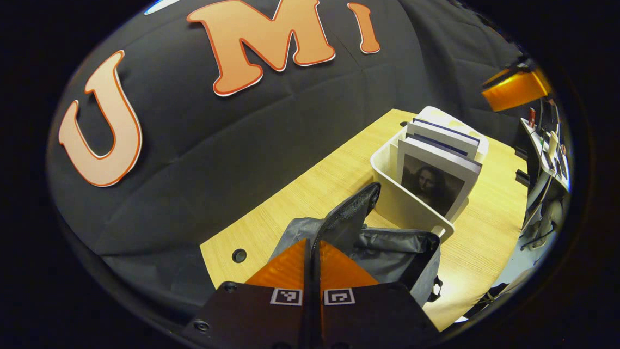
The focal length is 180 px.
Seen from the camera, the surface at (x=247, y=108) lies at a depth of 36 centimetres.
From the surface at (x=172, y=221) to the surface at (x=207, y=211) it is 12 centimetres.
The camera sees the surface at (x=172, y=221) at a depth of 38 centimetres.
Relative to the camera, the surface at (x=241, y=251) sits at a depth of 47 centimetres.
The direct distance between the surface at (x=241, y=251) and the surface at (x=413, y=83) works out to 127 centimetres.
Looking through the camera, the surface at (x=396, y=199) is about 32 centimetres away.
